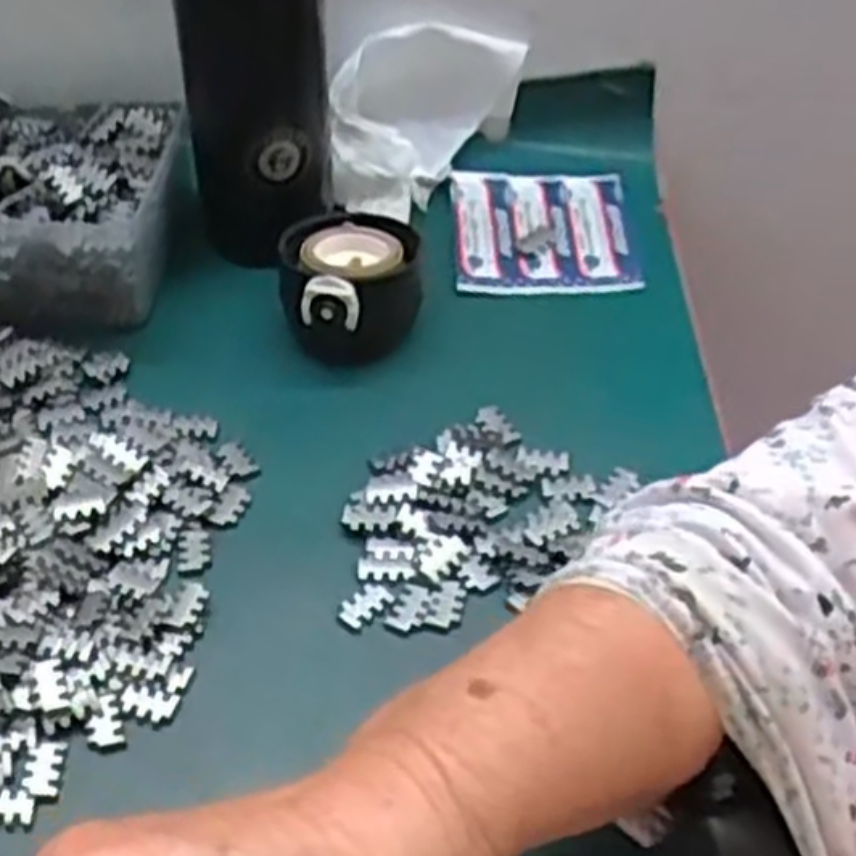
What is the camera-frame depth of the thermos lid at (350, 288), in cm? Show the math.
Edge pixels: (348, 211), (348, 367)
True size parallel to the image plane ≈ 6.8 cm
Size in pixels = 367 − 211 = 156 px
Focal length ≈ 1140 px
Distance = focal length × true size / size in pixels = 1140 × 6.8 / 156 = 49.7 cm
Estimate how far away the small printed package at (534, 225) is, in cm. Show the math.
Edge pixels: (454, 232), (628, 232)
True size parallel to the image plane ≈ 8.4 cm
Size in pixels = 628 − 454 = 174 px
Distance = focal length × true size / size in pixels = 1140 × 8.4 / 174 = 55.0 cm
